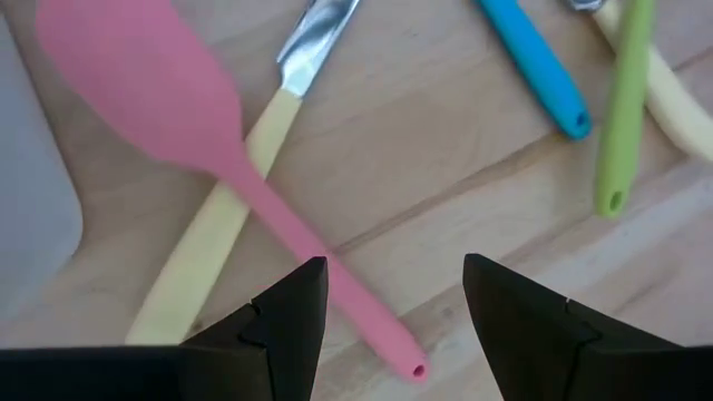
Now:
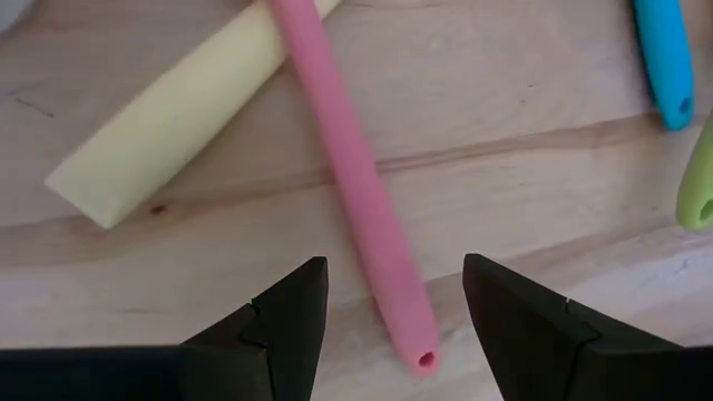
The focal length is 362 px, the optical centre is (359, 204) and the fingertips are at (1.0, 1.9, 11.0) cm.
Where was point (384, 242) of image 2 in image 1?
[359, 304]
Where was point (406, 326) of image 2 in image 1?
[394, 350]
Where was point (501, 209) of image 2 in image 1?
[450, 244]
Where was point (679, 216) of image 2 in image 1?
[596, 208]
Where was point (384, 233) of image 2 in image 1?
[357, 298]
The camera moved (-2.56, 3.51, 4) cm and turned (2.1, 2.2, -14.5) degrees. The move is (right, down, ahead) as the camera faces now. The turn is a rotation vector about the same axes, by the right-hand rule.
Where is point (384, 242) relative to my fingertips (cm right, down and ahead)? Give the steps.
Same point in image 1: (359, 304)
Lens distortion: small
With the camera's turn undone = (359, 304) rotated by (-2.1, -2.2, 14.5) degrees = (318, 314)
Shift in y = 314 − 242 = 72 px
Pixels from centre = 314 − 204 = 110 px
Depth = (focal length × move down − pixels from centre × move ahead) ÷ shift = (362 × 3.51 − 110 × 4) ÷ 72 = (1270.62 − 440) ÷ 72 = 830.62 ÷ 72 = 11.5 cm
Right of the camera = (x − centre x) × depth ÷ focal length = (384 − 359) × 11.5 ÷ 362 = 0.8 cm
Down from the camera = (y − centre y) × depth ÷ focal length = (242 − 204) × 11.5 ÷ 362 = 1.2 cm
From the fingertips = (right, down, depth) − fingertips = (0.8, 1.2, 11.5) − (1.0, 1.9, 11.0) = (-0.2, -0.7, 0.5) cm
Between the fingers? maybe
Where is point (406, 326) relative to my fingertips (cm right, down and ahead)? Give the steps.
Same point in image 1: (394, 350)
Lens distortion: small
With the camera's turn undone = (394, 350) rotated by (-2.1, -2.2, 14.5) degrees = (341, 368)
Shift in x = 341 − 406 = -65 px
Pixels from centre = 341 − 359 = -18 px
Depth = (focal length × move right − pixels from centre × move ahead) ÷ shift = (362 × (-2.56) − (-18) × 4) ÷ (-65) = (-926.72 − (-72)) ÷ (-65) = -854.72 ÷ (-65) = 13.1 cm
Right of the camera = (x − centre x) × depth ÷ focal length = (406 − 359) × 13.1 ÷ 362 = 1.7 cm
Down from the camera = (y − centre y) × depth ÷ focal length = (326 − 204) × 13.1 ÷ 362 = 4.4 cm
From the fingertips = (right, down, depth) − fingertips = (1.7, 4.4, 13.1) − (1.0, 1.9, 11.0) = (0.7, 2.5, 2.1) cm
Between the fingers? no
